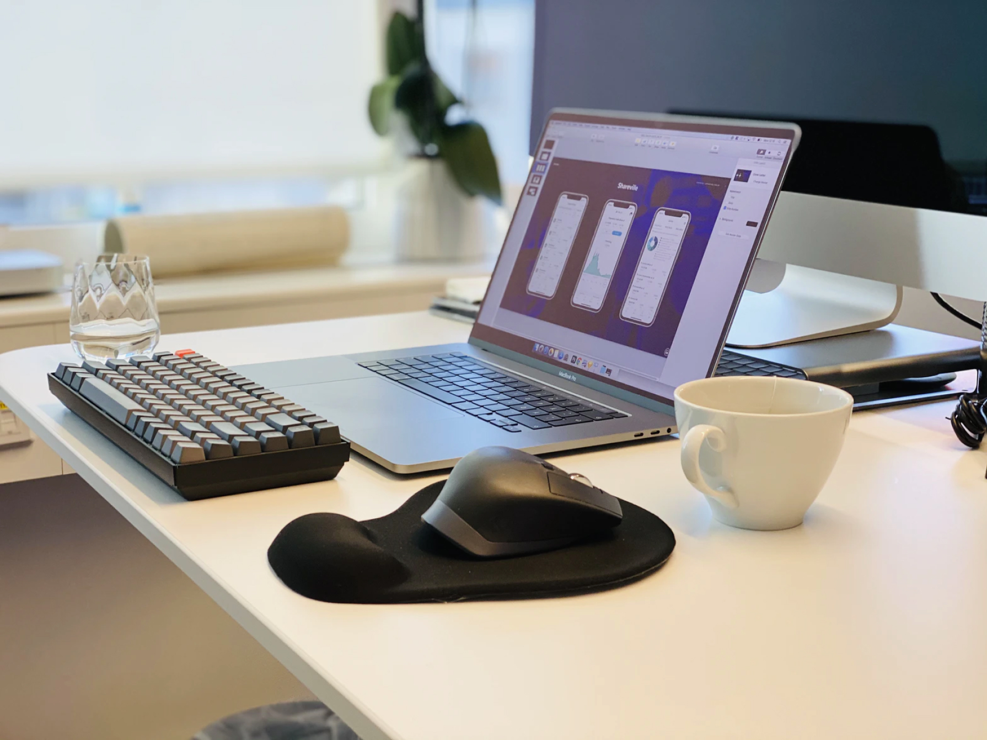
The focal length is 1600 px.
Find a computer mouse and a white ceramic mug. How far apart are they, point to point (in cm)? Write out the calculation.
Computer mouse: pixel (518, 504), depth ~ 89.8 cm
White ceramic mug: pixel (760, 445), depth ~ 92.5 cm
Difference in the image plane ~ 14.4 cm
Depth difference = 92.5 - 89.8 = 2.7 cm
Straight-line distance = sqrt(difference in the image plane**2 + depth difference**2) = sqrt(14.4**2 + 2.7**2) = 14.7 cm
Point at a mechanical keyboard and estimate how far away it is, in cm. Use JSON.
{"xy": [202, 423], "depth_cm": 102.8}
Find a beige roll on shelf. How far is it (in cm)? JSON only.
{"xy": [232, 239], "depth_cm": 210.6}
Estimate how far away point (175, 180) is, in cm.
221.8
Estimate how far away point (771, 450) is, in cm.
92.5
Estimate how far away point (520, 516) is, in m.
0.90
